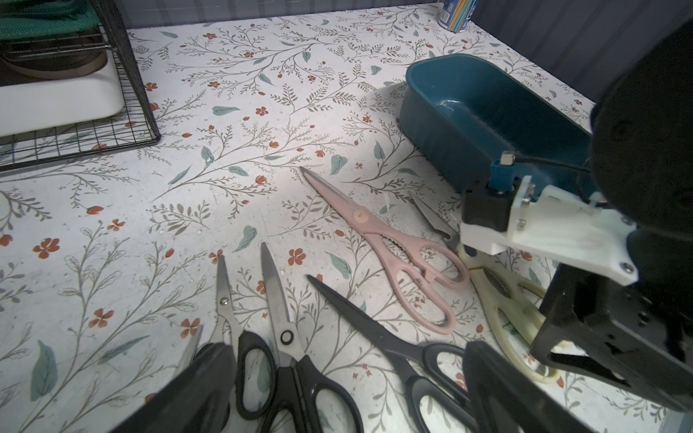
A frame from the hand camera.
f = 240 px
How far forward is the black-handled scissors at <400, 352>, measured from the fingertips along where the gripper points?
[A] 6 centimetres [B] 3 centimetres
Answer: [A]
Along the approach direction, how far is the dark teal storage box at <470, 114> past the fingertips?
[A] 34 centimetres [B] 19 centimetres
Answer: [A]
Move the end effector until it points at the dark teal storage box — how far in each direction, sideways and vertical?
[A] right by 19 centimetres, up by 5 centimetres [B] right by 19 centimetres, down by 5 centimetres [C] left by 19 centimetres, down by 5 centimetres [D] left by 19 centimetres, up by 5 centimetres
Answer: [A]
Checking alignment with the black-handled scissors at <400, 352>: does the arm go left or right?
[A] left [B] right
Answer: [B]
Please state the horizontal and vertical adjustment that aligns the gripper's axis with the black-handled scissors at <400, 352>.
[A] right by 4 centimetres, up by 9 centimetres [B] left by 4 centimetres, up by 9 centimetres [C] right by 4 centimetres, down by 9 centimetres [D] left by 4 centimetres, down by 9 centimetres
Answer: [C]
